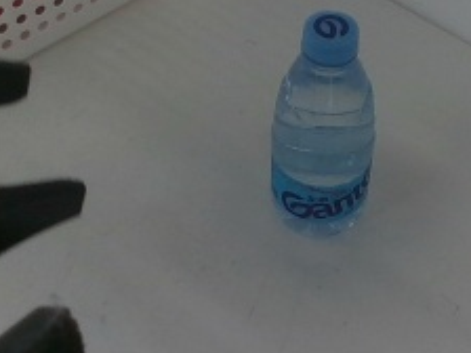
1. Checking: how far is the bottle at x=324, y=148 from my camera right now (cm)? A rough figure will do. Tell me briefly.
Along the camera's viewing axis, the bottle at x=324, y=148 is 56 cm out.
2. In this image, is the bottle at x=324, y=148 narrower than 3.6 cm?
Nope.
